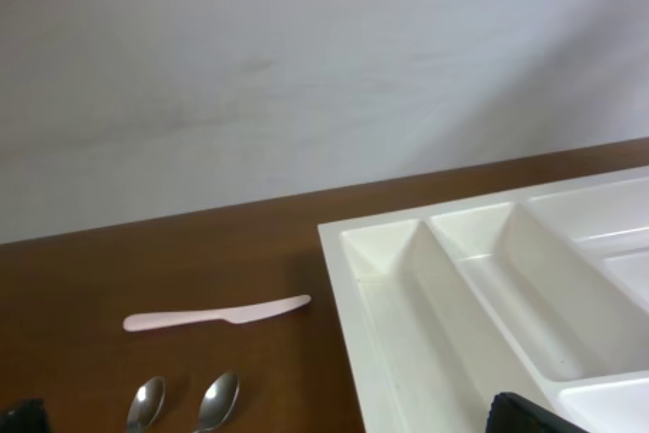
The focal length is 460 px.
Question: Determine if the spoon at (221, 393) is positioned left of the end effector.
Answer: Yes

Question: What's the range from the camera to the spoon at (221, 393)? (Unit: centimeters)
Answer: 31.5

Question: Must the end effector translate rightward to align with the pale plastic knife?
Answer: No

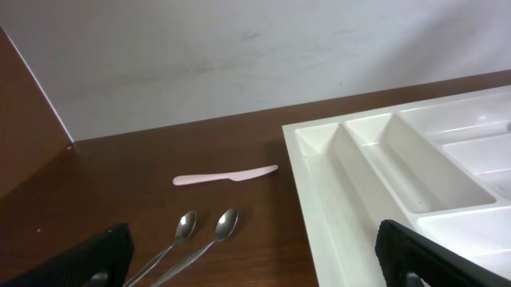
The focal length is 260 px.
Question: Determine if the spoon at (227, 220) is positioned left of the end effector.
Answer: Yes

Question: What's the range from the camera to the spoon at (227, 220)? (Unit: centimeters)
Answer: 31.5

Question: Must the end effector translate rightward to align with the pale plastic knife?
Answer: No

